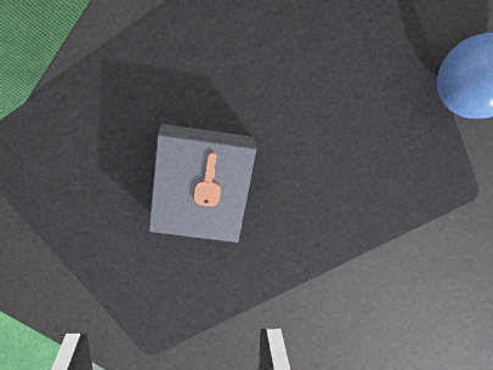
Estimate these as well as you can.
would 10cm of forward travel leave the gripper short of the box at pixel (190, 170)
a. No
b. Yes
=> b
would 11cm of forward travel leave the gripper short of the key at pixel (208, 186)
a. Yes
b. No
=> a
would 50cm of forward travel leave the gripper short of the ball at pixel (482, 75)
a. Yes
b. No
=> b
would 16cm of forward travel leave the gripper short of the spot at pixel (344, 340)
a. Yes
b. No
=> a
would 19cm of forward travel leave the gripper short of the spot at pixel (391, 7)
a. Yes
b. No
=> a
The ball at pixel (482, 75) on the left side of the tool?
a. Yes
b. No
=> b
